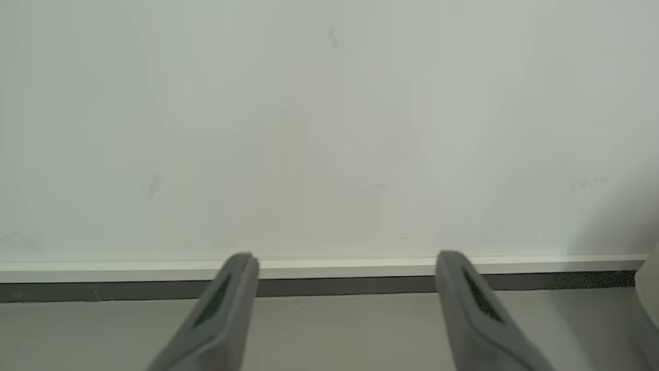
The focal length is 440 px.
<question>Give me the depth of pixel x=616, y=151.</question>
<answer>The depth is 22.5 in.</answer>
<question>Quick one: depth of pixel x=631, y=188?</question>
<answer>24.0 in, roughly.</answer>
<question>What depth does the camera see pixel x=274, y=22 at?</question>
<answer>17.3 in, roughly.</answer>
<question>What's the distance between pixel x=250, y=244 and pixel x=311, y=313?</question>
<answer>Roughly 5.4 in.</answer>
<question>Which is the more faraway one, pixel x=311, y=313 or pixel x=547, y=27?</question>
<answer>The more distant is pixel x=311, y=313.</answer>
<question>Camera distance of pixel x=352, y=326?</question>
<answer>I'd say 24.1 in.</answer>
